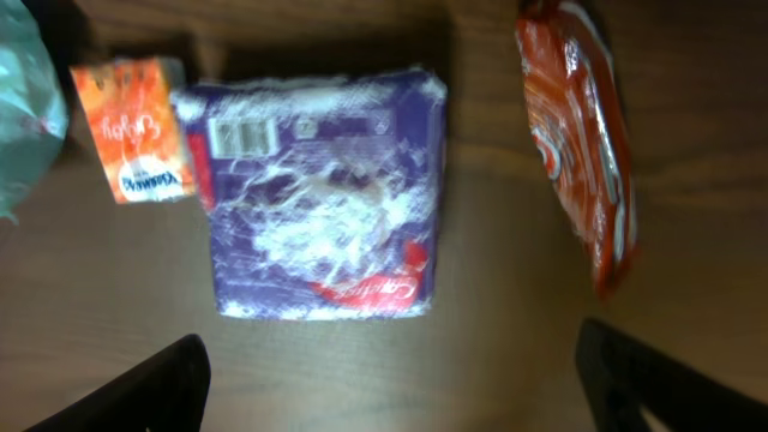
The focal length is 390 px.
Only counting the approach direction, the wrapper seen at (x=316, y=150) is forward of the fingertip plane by 4.0 inches.
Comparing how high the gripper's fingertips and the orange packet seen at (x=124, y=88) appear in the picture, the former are lower.
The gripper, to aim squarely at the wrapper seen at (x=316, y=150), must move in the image up.
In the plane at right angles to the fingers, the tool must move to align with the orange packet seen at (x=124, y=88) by 5.1 inches left and 1.9 inches up.
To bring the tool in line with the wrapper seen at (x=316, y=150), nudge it left.
